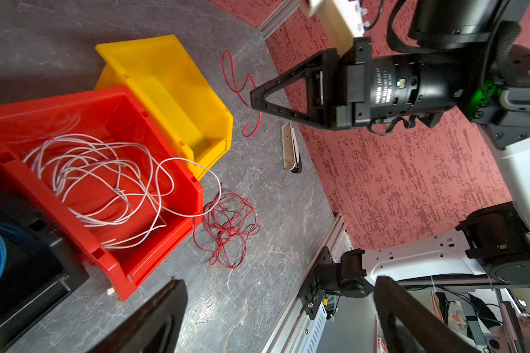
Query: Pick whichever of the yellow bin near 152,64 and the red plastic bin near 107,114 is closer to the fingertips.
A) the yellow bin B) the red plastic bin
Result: B)
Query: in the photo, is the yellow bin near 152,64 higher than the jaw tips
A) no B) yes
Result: B)
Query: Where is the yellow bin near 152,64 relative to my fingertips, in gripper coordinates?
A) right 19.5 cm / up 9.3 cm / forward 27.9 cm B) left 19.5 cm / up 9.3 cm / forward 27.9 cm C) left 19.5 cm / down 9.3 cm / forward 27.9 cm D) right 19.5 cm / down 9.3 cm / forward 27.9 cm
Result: B)
